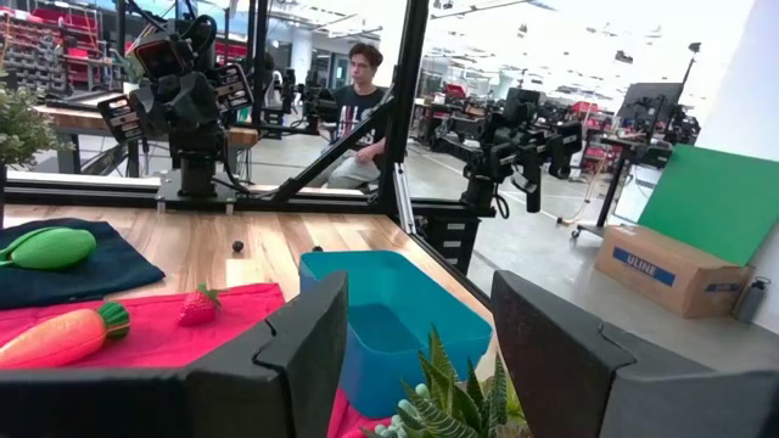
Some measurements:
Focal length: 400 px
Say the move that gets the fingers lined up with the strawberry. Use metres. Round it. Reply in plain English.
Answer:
About 0.20 meters left and 0.15 meters down.
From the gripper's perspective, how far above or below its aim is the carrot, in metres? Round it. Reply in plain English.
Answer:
0.13 meters down in the tool frame.
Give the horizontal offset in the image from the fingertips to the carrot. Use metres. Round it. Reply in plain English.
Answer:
My estimate is 0.27 meters left.
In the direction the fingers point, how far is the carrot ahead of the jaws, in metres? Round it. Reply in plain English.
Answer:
0.16 meters from the fingertips.
